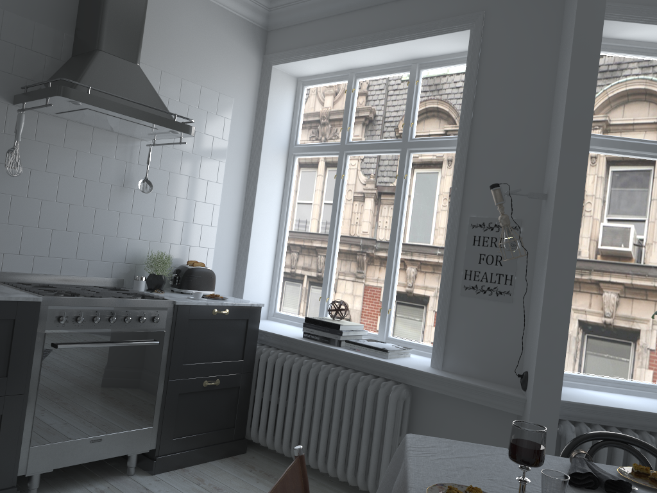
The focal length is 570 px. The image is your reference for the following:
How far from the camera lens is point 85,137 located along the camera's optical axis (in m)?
3.53

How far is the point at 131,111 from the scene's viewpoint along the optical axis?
3.14m

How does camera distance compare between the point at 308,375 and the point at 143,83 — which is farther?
the point at 308,375

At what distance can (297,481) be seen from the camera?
1.61m

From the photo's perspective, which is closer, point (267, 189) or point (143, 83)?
point (143, 83)

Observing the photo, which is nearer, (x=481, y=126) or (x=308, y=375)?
(x=481, y=126)

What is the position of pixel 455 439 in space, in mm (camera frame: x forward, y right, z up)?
(3216, 720, -1090)

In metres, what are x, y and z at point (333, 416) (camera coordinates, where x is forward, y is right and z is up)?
(3.48, 0.03, -1.04)

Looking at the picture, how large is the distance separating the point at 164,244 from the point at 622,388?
3.06 metres

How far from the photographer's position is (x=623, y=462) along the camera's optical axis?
2.87m

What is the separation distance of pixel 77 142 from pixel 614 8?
3.19 meters

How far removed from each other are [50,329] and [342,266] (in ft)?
6.93

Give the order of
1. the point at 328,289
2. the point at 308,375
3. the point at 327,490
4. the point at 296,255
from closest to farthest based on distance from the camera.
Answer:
the point at 327,490
the point at 308,375
the point at 328,289
the point at 296,255

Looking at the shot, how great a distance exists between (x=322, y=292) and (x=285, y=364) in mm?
770

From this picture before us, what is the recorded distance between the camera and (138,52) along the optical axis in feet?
11.2

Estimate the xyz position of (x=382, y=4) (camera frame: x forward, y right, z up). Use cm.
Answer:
(386, 37, 164)

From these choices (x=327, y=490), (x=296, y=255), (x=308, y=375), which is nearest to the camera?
(x=327, y=490)

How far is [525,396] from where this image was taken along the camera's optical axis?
2.84 meters

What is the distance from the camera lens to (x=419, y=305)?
3.86 metres

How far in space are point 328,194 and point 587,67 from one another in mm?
2198

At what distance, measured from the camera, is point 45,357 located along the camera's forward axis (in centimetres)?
284

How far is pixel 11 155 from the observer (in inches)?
124

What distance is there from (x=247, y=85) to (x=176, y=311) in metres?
1.99
